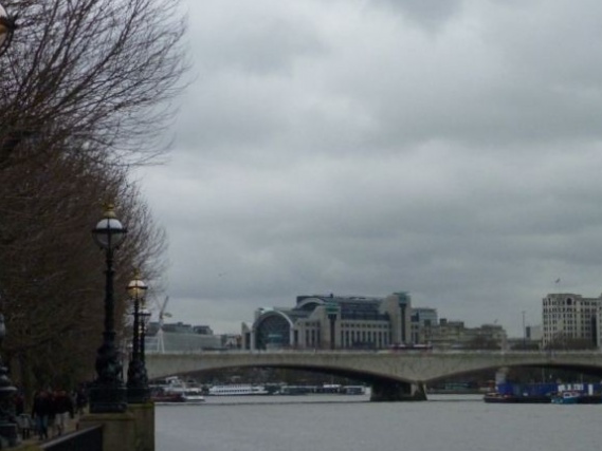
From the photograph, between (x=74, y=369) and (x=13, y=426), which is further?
(x=74, y=369)

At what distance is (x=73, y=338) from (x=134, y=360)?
5.66 metres

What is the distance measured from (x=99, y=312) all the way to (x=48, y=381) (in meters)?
16.7

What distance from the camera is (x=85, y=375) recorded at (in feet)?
257

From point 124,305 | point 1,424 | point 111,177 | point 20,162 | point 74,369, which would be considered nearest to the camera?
point 1,424

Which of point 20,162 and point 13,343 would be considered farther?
point 13,343

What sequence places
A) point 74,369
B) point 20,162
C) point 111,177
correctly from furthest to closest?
point 74,369 > point 111,177 > point 20,162

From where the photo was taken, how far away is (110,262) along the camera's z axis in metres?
24.6

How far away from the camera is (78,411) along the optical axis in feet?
220

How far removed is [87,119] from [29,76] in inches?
73.6

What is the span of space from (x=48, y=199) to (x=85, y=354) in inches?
1502

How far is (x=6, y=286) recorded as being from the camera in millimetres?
27902

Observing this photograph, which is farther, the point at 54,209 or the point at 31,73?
the point at 54,209

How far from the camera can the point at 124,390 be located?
1176 inches

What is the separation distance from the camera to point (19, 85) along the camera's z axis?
19462 mm

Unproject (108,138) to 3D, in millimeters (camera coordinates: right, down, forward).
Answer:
(-3227, -1455, 22787)

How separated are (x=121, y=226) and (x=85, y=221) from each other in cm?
944

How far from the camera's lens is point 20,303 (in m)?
31.4

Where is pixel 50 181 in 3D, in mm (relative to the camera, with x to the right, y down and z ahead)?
(-4479, -796, 24332)

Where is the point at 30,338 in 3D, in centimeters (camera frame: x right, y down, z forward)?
(-715, 299, 3607)

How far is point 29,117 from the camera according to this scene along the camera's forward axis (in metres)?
19.2

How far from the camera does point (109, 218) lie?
967 inches

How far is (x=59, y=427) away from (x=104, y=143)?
2382cm
